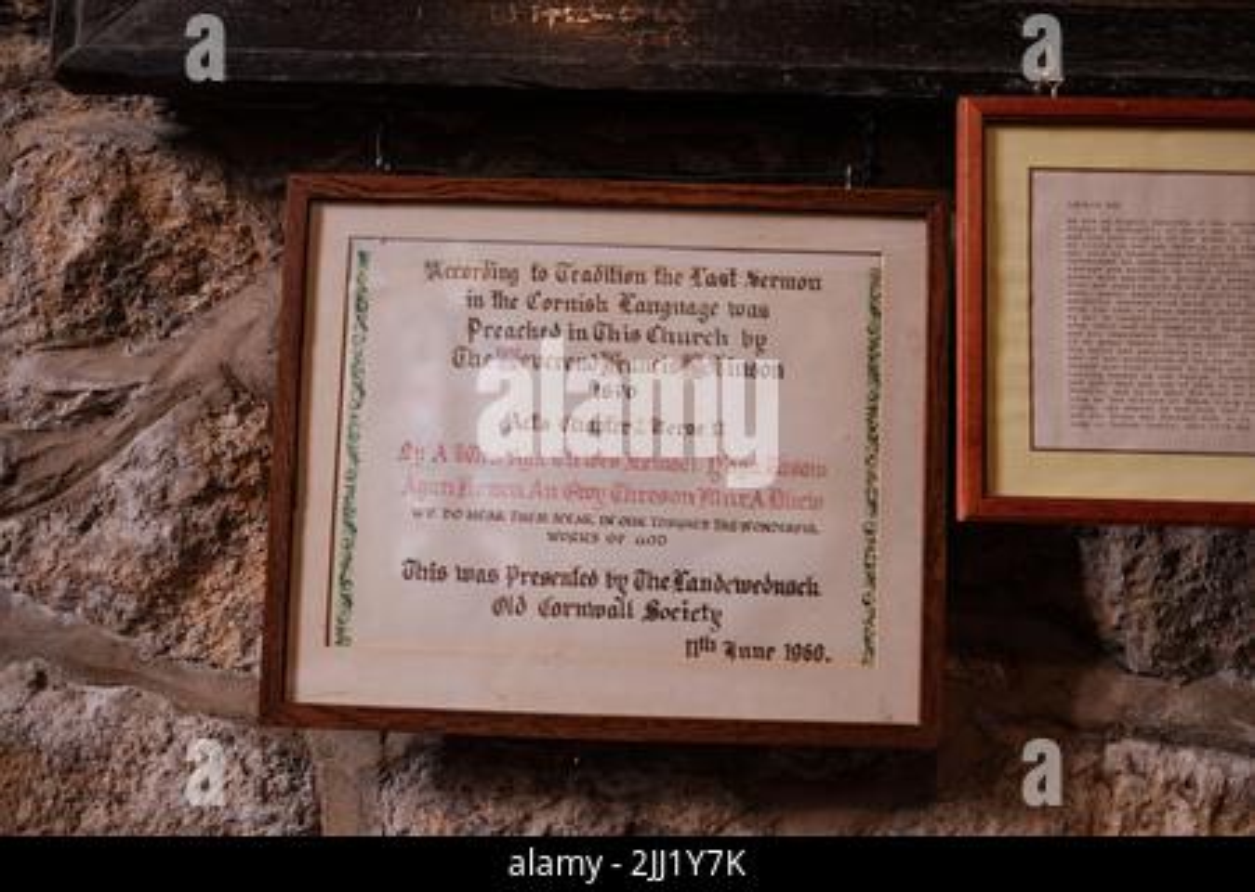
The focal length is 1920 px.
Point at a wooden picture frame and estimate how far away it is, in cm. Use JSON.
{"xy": [640, 227], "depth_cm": 137.8}
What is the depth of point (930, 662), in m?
1.331
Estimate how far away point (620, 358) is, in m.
1.365
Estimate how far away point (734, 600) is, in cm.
134.2
